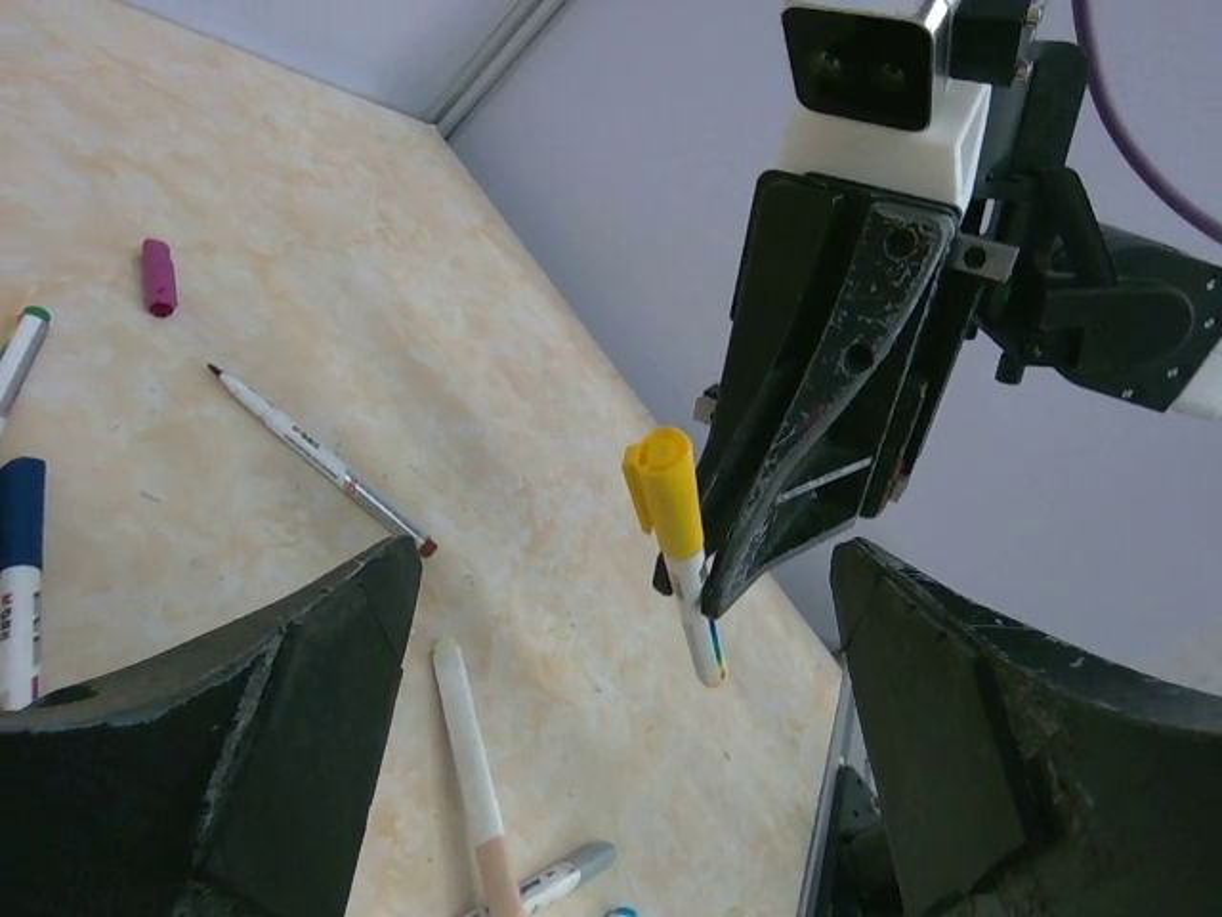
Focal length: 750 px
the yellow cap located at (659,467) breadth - 1.4 cm
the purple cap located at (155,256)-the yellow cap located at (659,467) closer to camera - the yellow cap
